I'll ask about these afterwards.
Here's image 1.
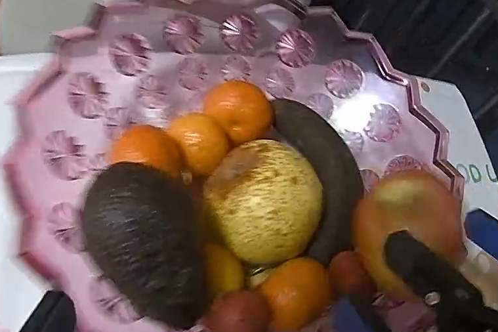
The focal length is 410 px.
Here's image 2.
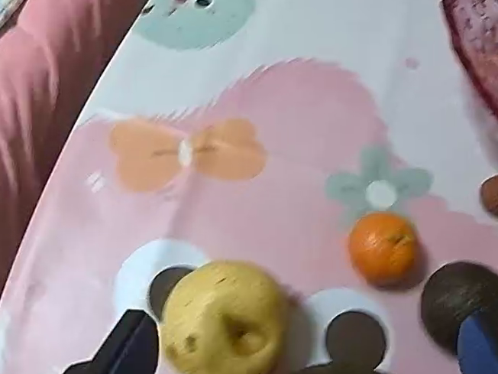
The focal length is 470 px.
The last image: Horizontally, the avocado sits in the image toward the right.
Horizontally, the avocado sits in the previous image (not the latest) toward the left.
